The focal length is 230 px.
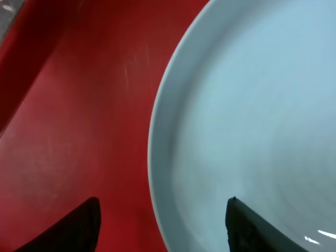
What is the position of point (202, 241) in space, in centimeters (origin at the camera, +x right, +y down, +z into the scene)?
(1.7, 5.9, 11.5)

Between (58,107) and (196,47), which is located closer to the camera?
(196,47)

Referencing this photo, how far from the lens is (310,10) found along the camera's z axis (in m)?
0.106

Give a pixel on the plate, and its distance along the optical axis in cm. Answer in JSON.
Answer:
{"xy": [277, 126], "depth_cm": 11.2}

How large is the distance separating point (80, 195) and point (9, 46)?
0.088m

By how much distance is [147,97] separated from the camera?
12.3cm

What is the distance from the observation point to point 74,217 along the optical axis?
2.83 inches

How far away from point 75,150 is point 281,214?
11.5 centimetres

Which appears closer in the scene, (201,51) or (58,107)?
(201,51)

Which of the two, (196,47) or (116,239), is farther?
(116,239)

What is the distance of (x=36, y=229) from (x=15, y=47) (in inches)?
4.17

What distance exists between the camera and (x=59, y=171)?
0.132 m

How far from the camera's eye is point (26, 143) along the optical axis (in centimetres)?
13.4

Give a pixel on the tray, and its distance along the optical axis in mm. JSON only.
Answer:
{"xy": [67, 140], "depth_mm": 130}

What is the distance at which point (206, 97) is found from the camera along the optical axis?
0.114 metres

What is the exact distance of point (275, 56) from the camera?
0.361 ft

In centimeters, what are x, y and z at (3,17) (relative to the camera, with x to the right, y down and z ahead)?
(-9.2, -6.0, 12.3)

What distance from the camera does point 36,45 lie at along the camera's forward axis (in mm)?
121

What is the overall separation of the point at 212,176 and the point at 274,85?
0.054 metres
